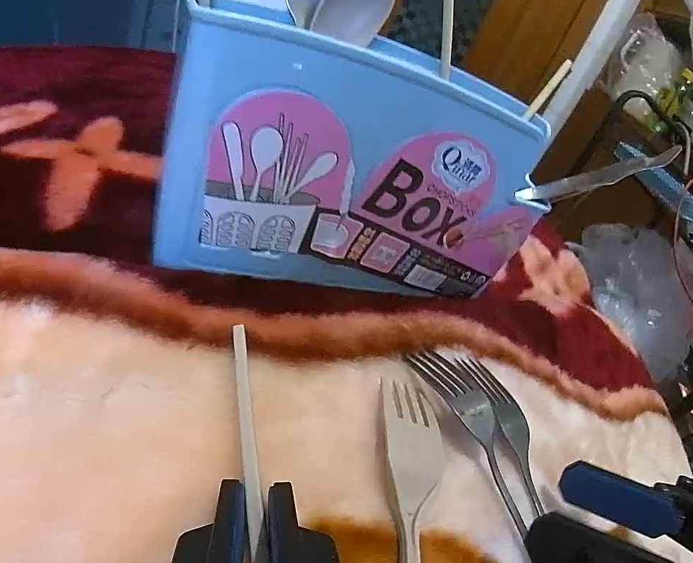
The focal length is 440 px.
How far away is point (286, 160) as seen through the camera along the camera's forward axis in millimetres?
154

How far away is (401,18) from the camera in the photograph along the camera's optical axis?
1.204 meters

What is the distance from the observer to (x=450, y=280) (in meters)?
0.233

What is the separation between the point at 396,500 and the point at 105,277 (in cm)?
13.3

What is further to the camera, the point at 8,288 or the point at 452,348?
the point at 452,348

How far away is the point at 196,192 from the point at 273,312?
56mm

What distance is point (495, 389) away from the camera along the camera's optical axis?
192 mm

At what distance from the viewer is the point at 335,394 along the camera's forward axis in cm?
15.6

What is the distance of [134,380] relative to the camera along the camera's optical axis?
0.126m

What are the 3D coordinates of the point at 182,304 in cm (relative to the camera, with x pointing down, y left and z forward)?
(0.7, 6.1, 15.8)

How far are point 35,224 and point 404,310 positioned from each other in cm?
17.4

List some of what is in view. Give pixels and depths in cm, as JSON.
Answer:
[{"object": "pale chopstick", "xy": [245, 412], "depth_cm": 13.2}, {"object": "light blue utensil box", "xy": [342, 189], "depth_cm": 16.8}, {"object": "pale fork", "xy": [407, 455], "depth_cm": 14.3}]

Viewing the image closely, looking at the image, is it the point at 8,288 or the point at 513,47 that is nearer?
the point at 8,288

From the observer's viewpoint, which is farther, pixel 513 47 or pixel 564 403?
pixel 513 47

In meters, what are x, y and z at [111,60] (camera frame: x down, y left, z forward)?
(-0.211, 0.192, 0.323)

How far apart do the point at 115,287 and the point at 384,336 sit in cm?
11.1

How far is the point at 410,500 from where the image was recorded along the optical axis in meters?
0.133

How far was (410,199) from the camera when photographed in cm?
18.1
